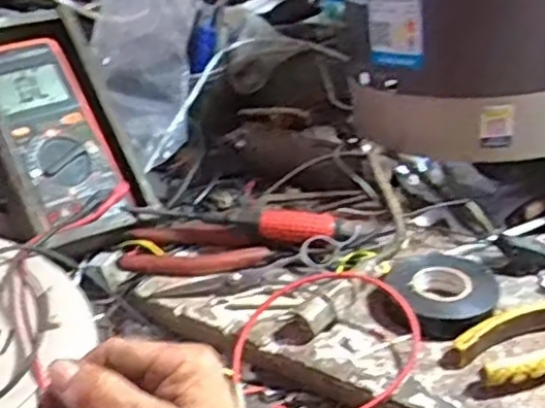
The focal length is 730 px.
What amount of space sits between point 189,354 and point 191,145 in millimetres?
380

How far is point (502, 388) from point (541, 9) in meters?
0.251

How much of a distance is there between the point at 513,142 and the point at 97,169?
32.1 cm

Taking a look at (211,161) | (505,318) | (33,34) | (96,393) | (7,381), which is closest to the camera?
(96,393)

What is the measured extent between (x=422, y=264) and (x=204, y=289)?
0.156 m

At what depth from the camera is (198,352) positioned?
0.338 m

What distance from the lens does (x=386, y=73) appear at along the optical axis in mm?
579

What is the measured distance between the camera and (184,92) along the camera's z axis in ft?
2.215

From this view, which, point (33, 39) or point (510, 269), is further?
point (33, 39)

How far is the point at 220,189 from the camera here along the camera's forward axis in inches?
25.85

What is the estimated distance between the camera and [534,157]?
0.569m

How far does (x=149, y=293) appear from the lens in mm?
533

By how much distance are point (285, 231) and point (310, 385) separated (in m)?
0.130

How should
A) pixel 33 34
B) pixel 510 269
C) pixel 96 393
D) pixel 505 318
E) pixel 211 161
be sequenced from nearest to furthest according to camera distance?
pixel 96 393
pixel 505 318
pixel 510 269
pixel 33 34
pixel 211 161

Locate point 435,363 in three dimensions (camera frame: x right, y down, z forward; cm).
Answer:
(10.3, 10.3, 46.8)

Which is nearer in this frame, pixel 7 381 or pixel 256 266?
pixel 7 381

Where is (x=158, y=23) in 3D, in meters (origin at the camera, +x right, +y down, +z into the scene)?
(-0.112, -0.173, 0.721)

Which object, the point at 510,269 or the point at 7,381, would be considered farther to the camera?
the point at 510,269

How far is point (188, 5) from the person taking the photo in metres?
0.722

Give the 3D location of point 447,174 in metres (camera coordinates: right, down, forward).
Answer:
(0.142, -0.022, 0.625)

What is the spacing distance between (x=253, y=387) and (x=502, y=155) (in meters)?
0.259

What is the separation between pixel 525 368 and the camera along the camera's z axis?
1.440 feet

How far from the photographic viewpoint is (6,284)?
0.491 m
